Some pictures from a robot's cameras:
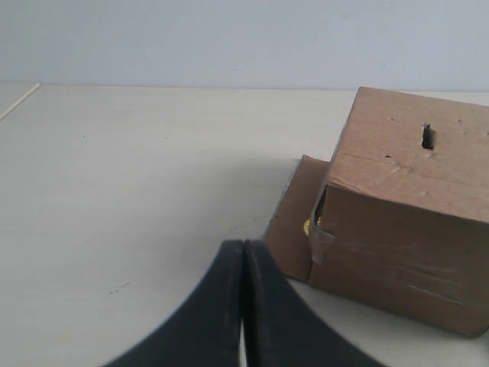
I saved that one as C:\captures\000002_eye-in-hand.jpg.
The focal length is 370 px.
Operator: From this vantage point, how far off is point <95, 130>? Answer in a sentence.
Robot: Point <95, 130> lies at roughly 21.3 inches from the camera.
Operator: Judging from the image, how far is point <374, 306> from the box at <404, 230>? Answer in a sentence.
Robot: As the crow flies, point <374, 306> to the box at <404, 230> is 3.4 inches.
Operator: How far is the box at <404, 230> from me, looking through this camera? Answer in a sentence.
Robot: The distance between the camera and the box at <404, 230> comes out to 10.2 inches.
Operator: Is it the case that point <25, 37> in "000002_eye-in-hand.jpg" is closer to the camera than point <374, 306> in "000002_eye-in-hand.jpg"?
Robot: No
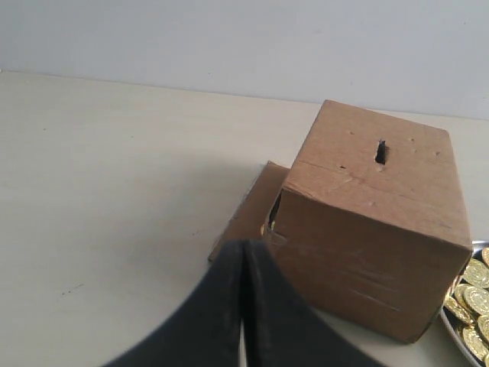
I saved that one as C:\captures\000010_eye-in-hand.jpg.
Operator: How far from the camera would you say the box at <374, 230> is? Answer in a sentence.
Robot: The box at <374, 230> appears at a camera distance of 10.4 inches.
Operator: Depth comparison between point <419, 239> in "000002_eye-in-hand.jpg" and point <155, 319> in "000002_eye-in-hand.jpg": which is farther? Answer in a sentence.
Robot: Between point <155, 319> in "000002_eye-in-hand.jpg" and point <419, 239> in "000002_eye-in-hand.jpg", the one that lies farther from the camera is point <155, 319> in "000002_eye-in-hand.jpg".
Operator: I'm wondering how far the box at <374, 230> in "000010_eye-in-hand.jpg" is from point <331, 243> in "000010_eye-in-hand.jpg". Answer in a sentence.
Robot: From point <331, 243> in "000010_eye-in-hand.jpg" to the box at <374, 230> in "000010_eye-in-hand.jpg" it is 1.3 inches.
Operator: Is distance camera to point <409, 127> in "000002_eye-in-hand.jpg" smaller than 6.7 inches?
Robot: No
